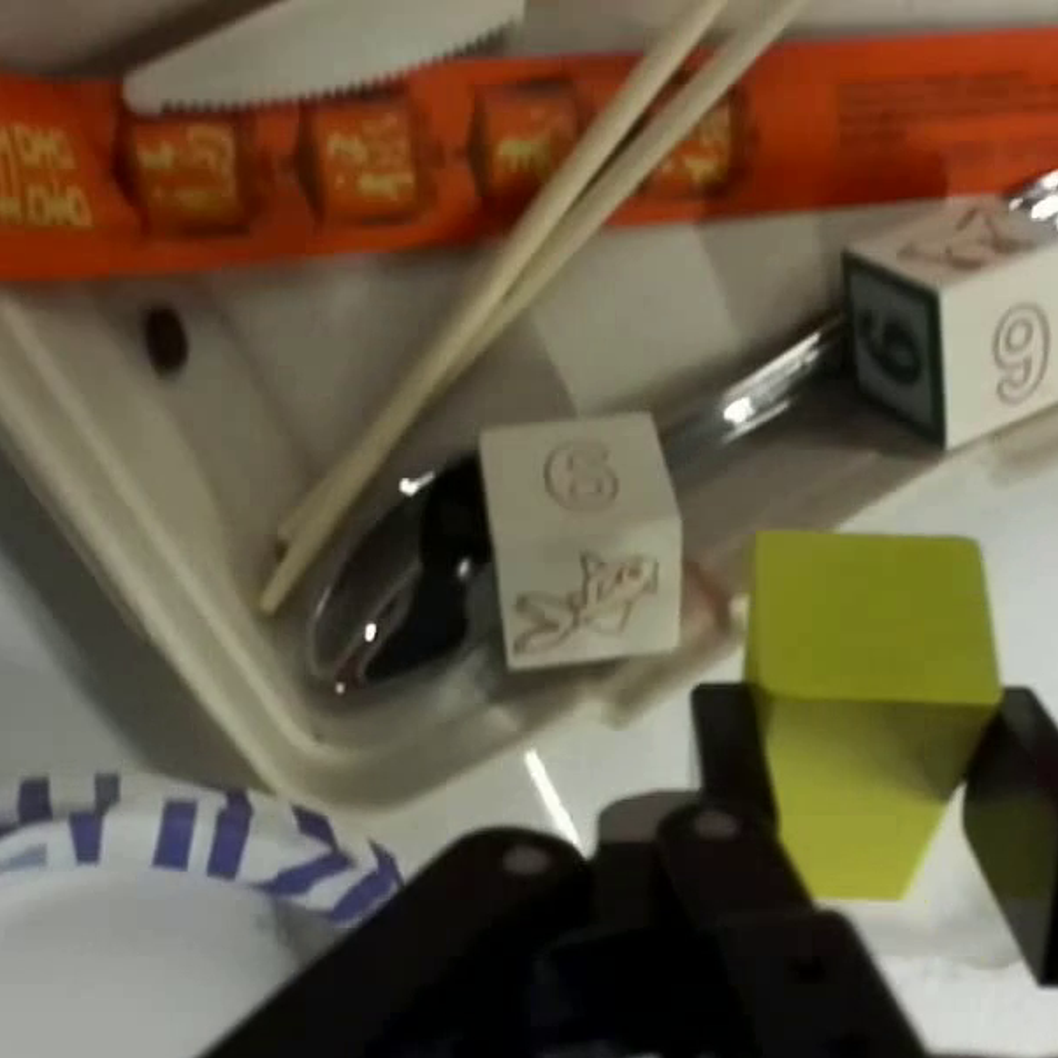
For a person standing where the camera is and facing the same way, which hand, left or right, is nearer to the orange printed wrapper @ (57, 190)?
Left
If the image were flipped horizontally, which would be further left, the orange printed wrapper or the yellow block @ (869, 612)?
The yellow block
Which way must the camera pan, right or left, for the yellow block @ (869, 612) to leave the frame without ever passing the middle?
Left
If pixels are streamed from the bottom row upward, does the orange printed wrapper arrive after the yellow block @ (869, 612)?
Yes
